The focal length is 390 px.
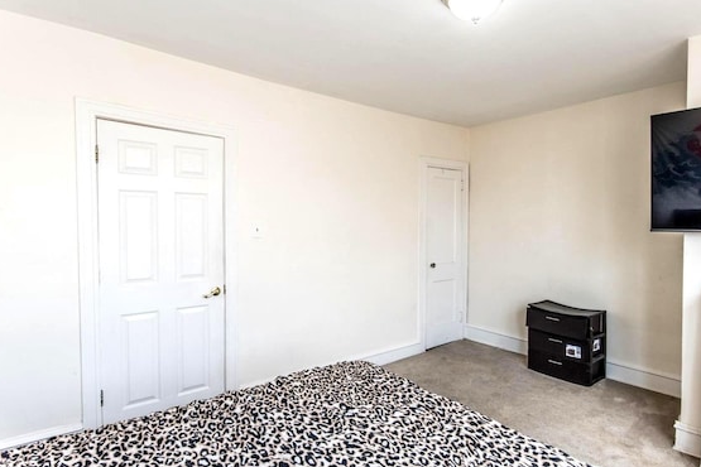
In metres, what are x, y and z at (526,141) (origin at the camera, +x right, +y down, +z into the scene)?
(1.85, -0.96, 4.02)

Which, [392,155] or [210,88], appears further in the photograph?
[392,155]

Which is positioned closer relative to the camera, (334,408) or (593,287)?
(334,408)

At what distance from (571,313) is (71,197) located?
3.83 metres

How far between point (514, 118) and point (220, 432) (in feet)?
12.9

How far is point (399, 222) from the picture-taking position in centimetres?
399

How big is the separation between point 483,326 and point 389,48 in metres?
3.29

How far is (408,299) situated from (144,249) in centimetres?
251

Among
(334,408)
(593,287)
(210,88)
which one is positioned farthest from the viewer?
(593,287)

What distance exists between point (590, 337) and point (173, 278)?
3.31 metres

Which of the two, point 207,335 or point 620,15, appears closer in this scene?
point 620,15

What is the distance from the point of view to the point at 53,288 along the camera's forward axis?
2341 mm

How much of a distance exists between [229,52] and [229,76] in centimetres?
34

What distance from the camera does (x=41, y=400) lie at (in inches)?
91.3

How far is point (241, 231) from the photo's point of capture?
3.00 meters

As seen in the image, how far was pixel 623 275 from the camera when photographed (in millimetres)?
3335

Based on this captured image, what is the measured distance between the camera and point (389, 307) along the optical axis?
395 cm

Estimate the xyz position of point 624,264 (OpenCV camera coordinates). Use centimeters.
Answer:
(241, 27, 332)

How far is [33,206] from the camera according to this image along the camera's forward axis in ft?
7.44

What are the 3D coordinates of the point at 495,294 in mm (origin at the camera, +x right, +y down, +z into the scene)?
(1648, 693, 4358)

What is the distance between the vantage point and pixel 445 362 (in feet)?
12.8

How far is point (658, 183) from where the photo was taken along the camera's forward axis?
236 cm

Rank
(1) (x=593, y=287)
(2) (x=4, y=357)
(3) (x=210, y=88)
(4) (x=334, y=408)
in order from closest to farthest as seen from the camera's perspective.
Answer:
(4) (x=334, y=408)
(2) (x=4, y=357)
(3) (x=210, y=88)
(1) (x=593, y=287)
